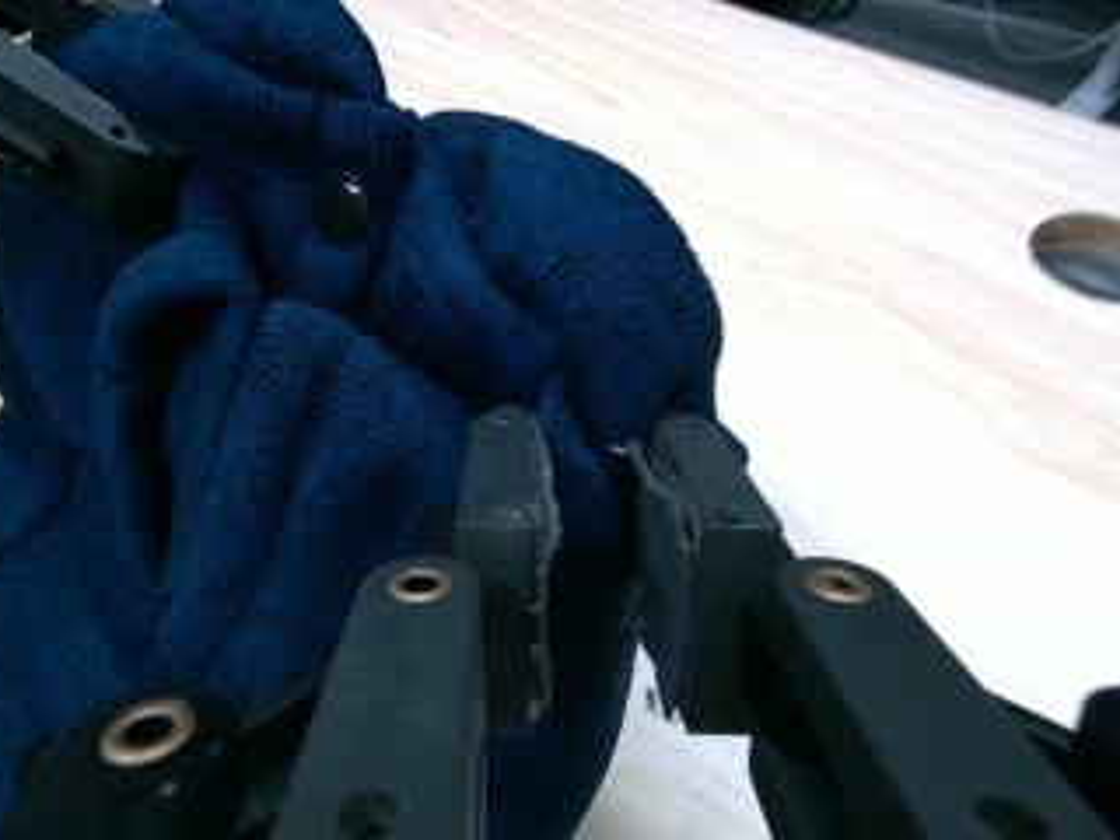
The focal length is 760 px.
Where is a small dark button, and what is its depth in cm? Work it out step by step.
Position in the image: (337, 208)
Opposite edges: (341, 173), (341, 243)
Size in pixels = 243 − 173 = 70 px
Real size ≈ 1.1 cm
Depth = focal length × real size ÷ size in pixels = 760 × 1.1 ÷ 70 = 11.9 cm
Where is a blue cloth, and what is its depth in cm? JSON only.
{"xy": [250, 369], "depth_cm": 12.1}
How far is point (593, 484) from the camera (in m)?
0.094
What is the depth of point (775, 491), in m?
0.235
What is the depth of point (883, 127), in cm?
34.2
